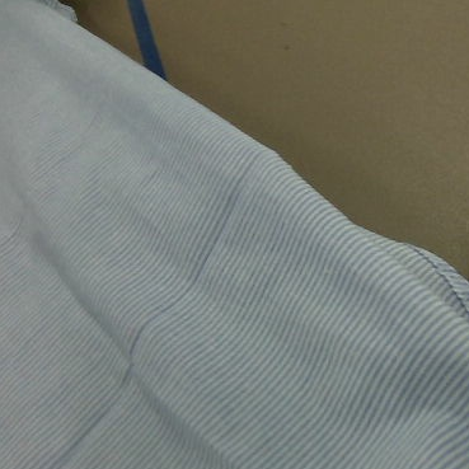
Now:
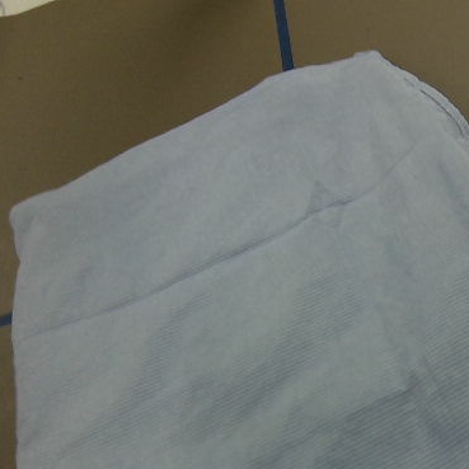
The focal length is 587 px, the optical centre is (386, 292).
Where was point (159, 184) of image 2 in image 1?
out of view
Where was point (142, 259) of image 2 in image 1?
out of view
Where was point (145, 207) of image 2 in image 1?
out of view
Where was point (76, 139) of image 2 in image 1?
out of view
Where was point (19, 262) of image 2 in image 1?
out of view
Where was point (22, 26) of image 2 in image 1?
out of view
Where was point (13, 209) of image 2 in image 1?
out of view
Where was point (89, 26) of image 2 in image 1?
out of view
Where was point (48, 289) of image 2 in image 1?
out of view
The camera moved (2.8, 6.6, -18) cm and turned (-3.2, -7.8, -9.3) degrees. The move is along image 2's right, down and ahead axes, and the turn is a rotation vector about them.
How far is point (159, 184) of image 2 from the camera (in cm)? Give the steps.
In image 1: out of view, so can't triangulate
Depth by eye ~ 46.3 cm
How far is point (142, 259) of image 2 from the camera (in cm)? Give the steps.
In image 1: out of view, so can't triangulate
Depth by eye ~ 42.7 cm
